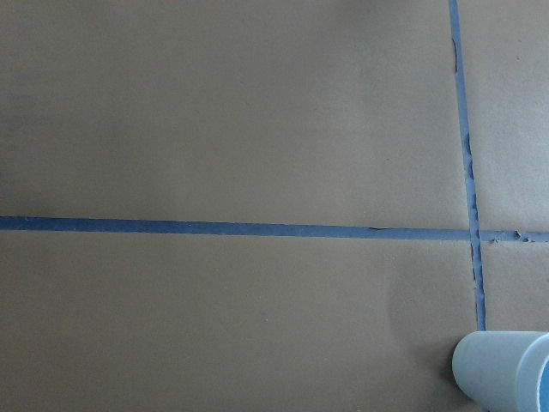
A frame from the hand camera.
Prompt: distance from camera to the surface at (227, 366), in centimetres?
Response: That's 30.5 centimetres.

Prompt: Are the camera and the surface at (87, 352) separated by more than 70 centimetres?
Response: no

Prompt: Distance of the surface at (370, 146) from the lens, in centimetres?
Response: I'd estimate 36.0 centimetres.

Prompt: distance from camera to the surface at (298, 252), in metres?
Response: Approximately 0.330 metres.

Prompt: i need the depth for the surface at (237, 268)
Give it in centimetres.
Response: 31.8 centimetres.

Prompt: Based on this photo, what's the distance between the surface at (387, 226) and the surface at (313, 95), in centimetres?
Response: Close to 13.3 centimetres.

